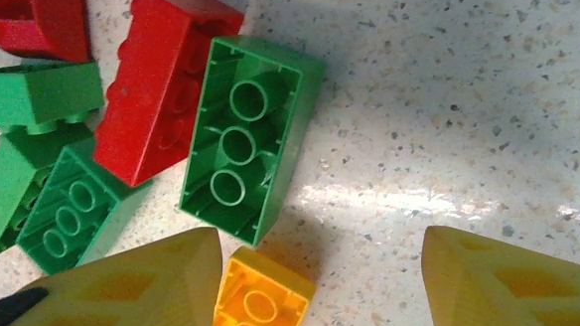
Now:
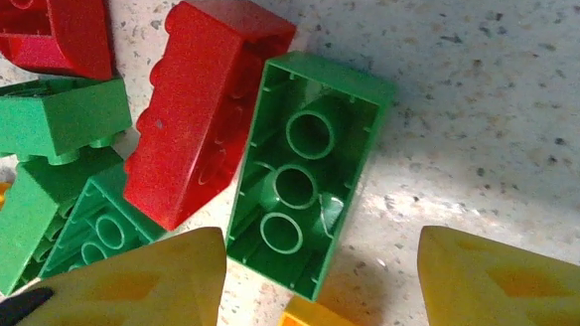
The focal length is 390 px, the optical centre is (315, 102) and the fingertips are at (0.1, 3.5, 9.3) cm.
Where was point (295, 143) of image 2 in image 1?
[236, 108]
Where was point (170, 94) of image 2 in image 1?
[133, 68]
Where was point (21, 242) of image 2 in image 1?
[0, 208]
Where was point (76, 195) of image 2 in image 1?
[52, 162]
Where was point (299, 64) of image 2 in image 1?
[242, 43]
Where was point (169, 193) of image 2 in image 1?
[132, 153]
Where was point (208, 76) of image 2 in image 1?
[163, 51]
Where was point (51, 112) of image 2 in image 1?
[31, 87]
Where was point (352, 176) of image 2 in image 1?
[281, 133]
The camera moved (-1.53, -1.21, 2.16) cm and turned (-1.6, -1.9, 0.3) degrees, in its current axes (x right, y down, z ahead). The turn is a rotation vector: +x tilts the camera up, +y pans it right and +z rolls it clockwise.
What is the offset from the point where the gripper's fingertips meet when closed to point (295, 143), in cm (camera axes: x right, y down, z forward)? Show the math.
Match in image 1: (236, 108)
Lens distortion: small
With the camera's turn undone = (236, 108) rotated by (1.6, 1.9, -0.3) degrees = (249, 97)
Parallax in x = 249 - 295 = -46 px
Pixels from centre = 249 - 315 = -66 px
Depth = (focal length × move right - pixels from centre × move ahead) / parallax = (390 × (-1.53) - (-66) × 2.16) / (-46) = (-596.7 - (-142.56)) / (-46) = -454.14 / (-46) = 9.9 cm
Right of the camera = (x - centre x) × depth / focal length = (295 - 315) × 9.9 / 390 = -0.5 cm
Down from the camera = (y - centre y) × depth / focal length = (143 - 102) × 9.9 / 390 = 1.0 cm
Offset = (right, down, depth) - fingertips = (-0.5, 1.0, 9.9) - (0.1, 3.5, 9.3) = (-0.6, -2.5, 0.6) cm
Between the fingers? no
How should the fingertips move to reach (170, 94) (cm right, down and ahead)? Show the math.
Match in image 1: (133, 68)
Lens distortion: small
With the camera's turn undone = (133, 68) rotated by (1.6, 1.9, -0.3) degrees = (148, 58)
Parallax in y = 58 - 94 = -36 px
Pixels from centre = 58 - 102 = -44 px
Depth = (focal length × move down - pixels from centre × move ahead) / parallax = (390 × (-1.21) - (-44) × 2.16) / (-36) = (-471.9 - (-95.04)) / (-36) = -376.86 / (-36) = 10.5 cm
Right of the camera = (x - centre x) × depth / focal length = (170 - 315) × 10.5 / 390 = -3.9 cm
Down from the camera = (y - centre y) × depth / focal length = (94 - 102) × 10.5 / 390 = -0.2 cm
Offset = (right, down, depth) - fingertips = (-3.9, -0.2, 10.5) - (0.1, 3.5, 9.3) = (-4.0, -3.7, 1.2) cm
Between the fingers? no
